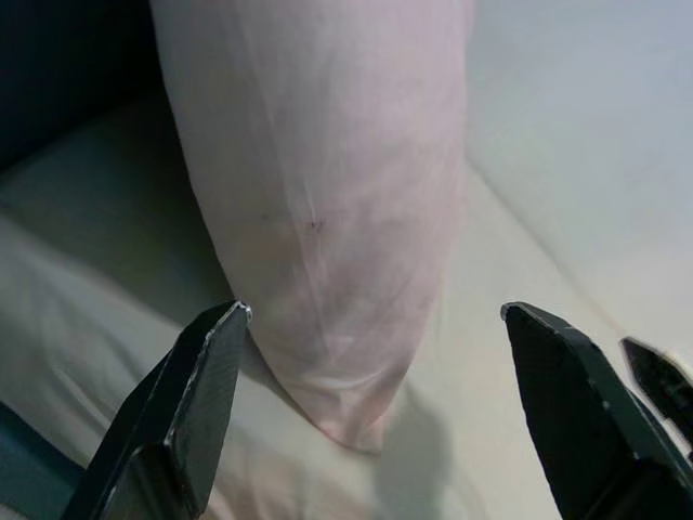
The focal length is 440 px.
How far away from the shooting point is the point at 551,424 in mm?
86

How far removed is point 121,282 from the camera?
28.2cm

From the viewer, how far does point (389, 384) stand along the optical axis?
326mm

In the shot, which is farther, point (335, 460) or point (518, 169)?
point (518, 169)

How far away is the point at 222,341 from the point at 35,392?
0.940 ft

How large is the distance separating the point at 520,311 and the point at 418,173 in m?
0.10

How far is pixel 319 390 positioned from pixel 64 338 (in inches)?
6.36

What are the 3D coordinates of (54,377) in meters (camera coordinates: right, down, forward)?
(-0.190, 0.077, 0.283)

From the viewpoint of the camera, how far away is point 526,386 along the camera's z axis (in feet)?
0.33

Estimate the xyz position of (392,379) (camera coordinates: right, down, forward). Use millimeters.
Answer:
(31, 89, 323)

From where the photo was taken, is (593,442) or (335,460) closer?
(593,442)

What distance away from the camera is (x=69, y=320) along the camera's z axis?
268 millimetres

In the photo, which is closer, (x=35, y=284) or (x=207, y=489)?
(x=207, y=489)

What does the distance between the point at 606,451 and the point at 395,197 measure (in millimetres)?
131

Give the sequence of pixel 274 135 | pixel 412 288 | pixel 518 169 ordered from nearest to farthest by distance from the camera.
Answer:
pixel 274 135 → pixel 412 288 → pixel 518 169

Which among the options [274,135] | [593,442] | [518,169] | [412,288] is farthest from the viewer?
[518,169]

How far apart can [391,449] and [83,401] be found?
0.23 metres

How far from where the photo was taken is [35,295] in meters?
0.27

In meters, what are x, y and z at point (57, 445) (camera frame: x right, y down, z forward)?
(-0.207, 0.133, 0.312)

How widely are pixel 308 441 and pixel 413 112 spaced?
0.23 metres

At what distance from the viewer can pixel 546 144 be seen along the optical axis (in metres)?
0.86

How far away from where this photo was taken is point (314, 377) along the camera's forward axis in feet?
0.91

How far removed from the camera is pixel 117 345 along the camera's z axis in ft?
0.87
